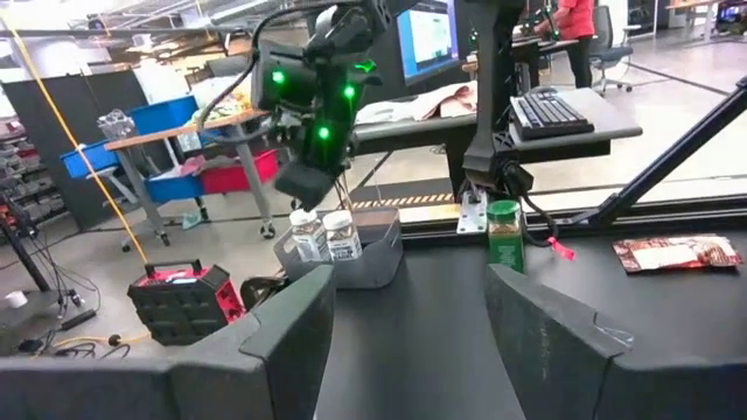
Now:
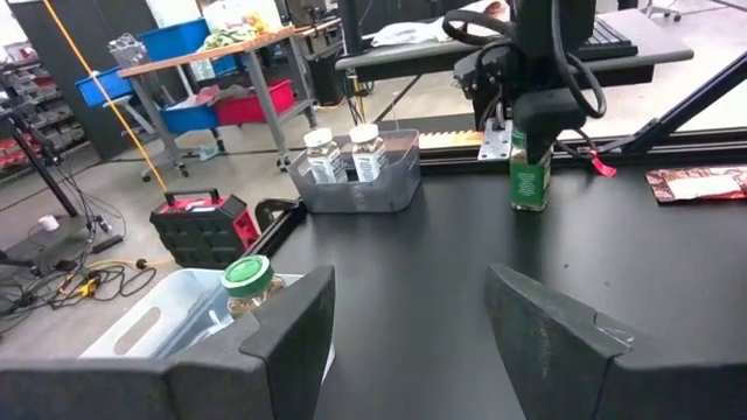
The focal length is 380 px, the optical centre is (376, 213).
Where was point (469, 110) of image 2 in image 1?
[447, 176]
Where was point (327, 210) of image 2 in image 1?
hidden
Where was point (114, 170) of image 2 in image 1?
[92, 240]
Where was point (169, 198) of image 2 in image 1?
[149, 270]
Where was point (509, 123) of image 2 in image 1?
[484, 196]
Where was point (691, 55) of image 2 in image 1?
[641, 131]
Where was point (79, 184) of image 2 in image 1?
[54, 256]
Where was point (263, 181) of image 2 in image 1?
[246, 249]
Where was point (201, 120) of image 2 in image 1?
[185, 189]
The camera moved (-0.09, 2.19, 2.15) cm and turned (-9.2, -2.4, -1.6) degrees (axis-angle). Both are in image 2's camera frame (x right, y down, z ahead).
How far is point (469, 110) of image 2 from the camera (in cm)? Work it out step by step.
In image 1: (447, 176)
Lens distortion: small
With the camera's turn undone = (447, 176) rotated by (9.2, 2.4, 1.6) degrees = (468, 115)
Parallax in y = 115 − 110 = 5 px, too small to triangulate
Depth by eye ≈ 338.6 cm
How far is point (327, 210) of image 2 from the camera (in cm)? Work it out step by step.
In image 1: hidden, so can't triangulate
Depth by eye ≈ 61.5 cm
